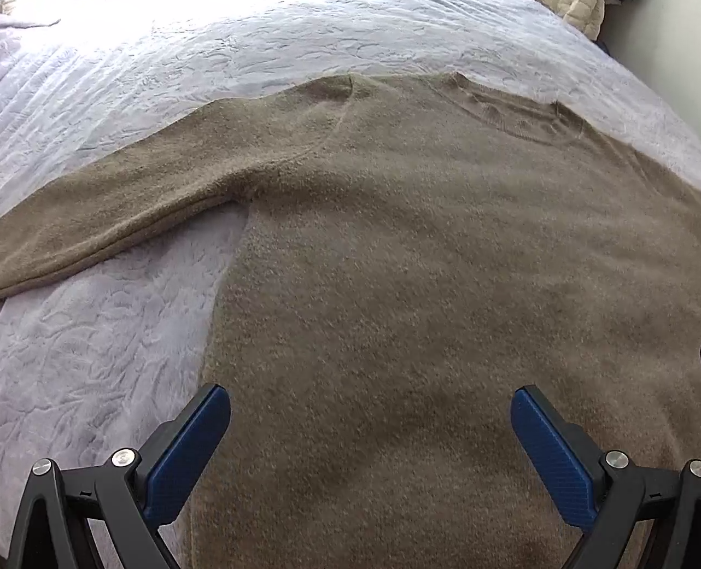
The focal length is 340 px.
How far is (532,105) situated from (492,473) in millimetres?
317

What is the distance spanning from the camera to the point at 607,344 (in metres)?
0.131

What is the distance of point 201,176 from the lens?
0.183m

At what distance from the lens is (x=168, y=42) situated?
36.1 cm

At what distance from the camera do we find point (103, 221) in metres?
0.176

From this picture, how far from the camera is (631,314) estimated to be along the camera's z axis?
0.140 m

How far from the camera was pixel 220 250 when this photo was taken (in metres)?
0.169

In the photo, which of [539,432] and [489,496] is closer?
[539,432]

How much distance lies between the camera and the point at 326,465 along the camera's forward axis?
0.111 metres

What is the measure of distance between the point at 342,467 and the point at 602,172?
11.14 inches

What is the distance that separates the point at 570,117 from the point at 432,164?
0.657 ft

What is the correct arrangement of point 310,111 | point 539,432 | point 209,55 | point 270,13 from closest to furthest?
point 539,432 < point 310,111 < point 209,55 < point 270,13

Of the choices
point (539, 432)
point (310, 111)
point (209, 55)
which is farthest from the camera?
point (209, 55)

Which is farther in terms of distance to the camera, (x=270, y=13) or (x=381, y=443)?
(x=270, y=13)

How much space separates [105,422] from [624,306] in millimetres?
279

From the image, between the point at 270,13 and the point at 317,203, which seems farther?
the point at 270,13

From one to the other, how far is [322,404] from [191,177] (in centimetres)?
15.8

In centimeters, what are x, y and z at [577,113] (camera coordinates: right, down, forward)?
(22.7, -17.4, 25.1)

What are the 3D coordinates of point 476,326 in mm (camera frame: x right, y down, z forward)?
(55, 18, 140)

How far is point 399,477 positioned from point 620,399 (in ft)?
0.364

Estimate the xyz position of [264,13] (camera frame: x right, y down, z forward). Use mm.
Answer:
(-147, -441, 405)

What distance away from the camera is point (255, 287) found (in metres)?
0.149

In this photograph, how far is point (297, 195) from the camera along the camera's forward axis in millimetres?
171
